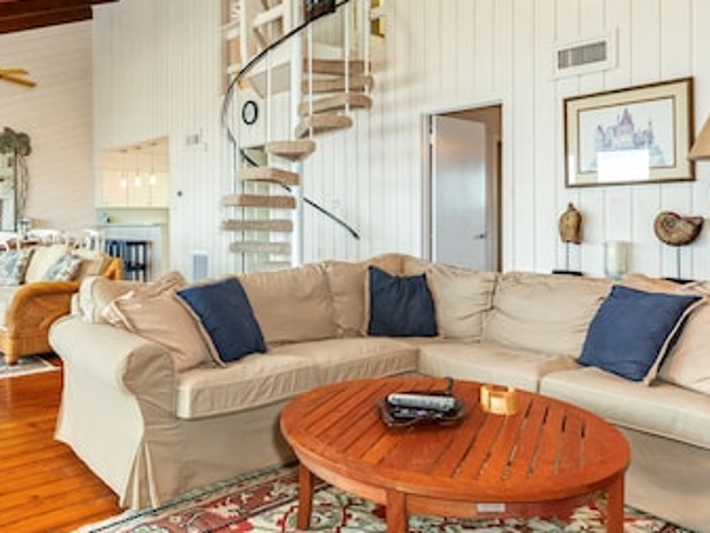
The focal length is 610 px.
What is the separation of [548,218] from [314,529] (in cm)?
305

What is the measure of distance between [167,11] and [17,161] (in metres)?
3.55

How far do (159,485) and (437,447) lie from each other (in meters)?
1.19

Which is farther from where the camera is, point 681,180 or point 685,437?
point 681,180

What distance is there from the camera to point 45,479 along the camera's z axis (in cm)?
270

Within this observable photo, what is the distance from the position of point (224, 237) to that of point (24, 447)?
4.60 m

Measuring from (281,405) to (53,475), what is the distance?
111 cm

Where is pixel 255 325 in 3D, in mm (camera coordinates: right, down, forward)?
(-520, 296, 3105)

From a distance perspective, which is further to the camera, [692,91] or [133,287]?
[692,91]

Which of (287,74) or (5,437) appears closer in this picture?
(5,437)

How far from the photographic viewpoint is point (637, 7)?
4.05m

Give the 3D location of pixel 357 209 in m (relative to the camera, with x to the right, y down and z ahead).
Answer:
(-0.01, -0.57, 5.95)

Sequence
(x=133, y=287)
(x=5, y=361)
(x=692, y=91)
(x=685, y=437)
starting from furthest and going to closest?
(x=5, y=361)
(x=692, y=91)
(x=133, y=287)
(x=685, y=437)

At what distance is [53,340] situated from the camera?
2.91 meters

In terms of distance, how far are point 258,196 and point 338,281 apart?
5.96 feet

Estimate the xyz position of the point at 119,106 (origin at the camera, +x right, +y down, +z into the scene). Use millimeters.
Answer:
(-3874, -2622, 9355)

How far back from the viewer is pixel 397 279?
3756mm

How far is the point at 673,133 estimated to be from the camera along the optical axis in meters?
3.99

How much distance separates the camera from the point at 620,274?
164 inches

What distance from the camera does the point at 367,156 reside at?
19.0ft

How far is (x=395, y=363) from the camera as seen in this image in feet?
10.7

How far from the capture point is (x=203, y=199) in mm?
7833

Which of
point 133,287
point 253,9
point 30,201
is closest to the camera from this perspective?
point 133,287
